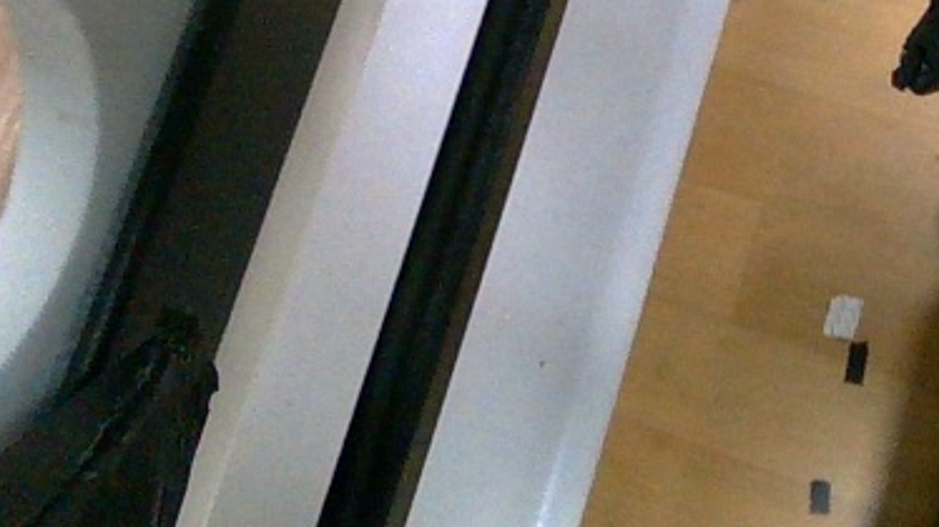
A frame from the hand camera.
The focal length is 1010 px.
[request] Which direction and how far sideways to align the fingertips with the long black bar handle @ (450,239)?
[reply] Left 1.4 cm.
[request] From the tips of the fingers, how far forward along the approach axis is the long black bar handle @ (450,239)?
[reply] ~0.8 cm.
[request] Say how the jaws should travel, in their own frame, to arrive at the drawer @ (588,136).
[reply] Right 1.5 cm / down 7.2 cm / forward 16.0 cm.
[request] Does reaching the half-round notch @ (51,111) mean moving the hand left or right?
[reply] Left.
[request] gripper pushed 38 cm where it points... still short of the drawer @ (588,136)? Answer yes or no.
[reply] No.
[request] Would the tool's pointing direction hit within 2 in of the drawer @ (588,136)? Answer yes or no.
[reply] No.
